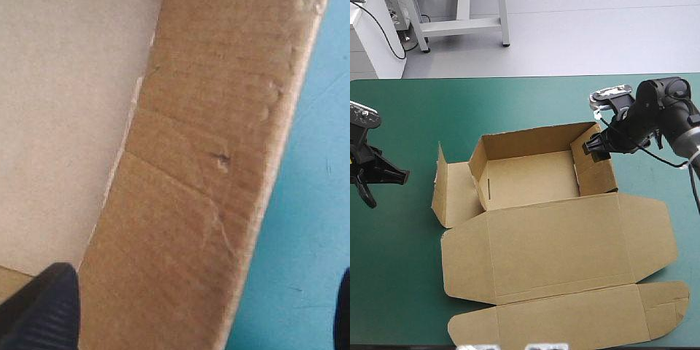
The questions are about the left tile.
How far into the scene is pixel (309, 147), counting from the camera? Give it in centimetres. 24.8 centimeters
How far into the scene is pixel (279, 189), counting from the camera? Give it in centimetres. 25.1 centimeters
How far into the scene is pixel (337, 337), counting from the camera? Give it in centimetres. 11.8 centimeters
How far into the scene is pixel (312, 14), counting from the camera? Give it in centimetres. 13.7 centimeters
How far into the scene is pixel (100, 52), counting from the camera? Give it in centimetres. 25.7 centimeters
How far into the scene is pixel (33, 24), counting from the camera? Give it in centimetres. 26.0 centimeters
